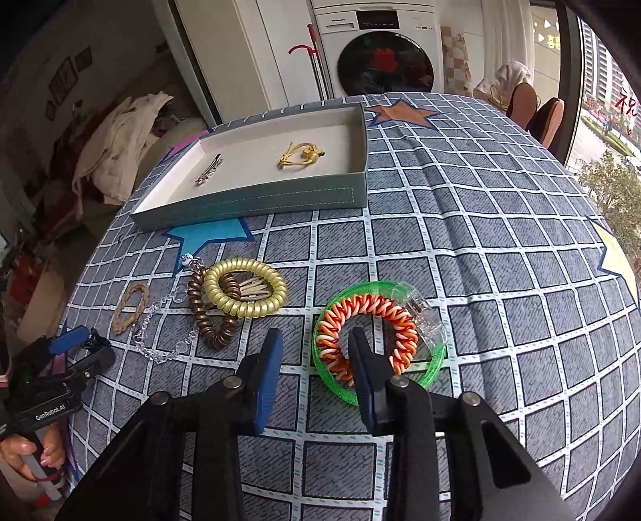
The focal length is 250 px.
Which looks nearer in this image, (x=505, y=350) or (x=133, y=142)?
(x=505, y=350)

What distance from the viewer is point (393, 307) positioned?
13.3cm

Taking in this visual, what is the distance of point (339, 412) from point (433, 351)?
6.2 centimetres

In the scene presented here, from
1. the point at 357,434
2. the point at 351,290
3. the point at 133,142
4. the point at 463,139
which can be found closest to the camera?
the point at 357,434

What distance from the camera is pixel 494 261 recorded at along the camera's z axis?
0.483 feet

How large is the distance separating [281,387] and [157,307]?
136 mm

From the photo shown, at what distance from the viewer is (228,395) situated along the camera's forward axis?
68 millimetres

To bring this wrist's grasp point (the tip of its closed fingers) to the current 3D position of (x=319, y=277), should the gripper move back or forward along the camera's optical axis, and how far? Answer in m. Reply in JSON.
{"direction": "forward", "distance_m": 0.044}

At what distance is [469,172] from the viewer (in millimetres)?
209

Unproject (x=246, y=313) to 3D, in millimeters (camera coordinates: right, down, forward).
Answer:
(-41, 24, 144)

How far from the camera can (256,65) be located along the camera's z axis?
753 mm

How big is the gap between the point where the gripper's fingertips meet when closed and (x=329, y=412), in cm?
4.1

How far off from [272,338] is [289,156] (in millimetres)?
253

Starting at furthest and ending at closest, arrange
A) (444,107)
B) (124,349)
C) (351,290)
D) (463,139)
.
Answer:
(444,107) > (463,139) > (124,349) > (351,290)

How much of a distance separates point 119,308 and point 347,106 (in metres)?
0.395

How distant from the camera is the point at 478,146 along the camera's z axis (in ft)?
0.781

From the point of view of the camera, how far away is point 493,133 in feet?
0.846

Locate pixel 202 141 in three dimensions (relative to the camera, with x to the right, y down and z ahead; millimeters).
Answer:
(-203, -241, 368)

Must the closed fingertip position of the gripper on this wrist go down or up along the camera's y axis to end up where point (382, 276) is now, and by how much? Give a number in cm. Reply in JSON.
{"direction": "up", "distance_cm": 3.5}

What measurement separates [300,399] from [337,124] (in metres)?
0.361

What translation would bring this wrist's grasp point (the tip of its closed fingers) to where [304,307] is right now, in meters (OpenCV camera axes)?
(-0.007, -0.014, 0.032)

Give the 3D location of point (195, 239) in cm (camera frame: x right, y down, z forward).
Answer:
(-12.3, -3.6, 23.4)

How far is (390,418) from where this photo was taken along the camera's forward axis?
0.211 feet

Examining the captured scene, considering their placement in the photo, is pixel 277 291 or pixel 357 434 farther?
pixel 277 291

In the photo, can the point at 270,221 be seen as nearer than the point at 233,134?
Yes

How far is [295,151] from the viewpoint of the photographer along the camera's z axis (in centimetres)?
29.2

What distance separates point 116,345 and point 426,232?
0.298 m
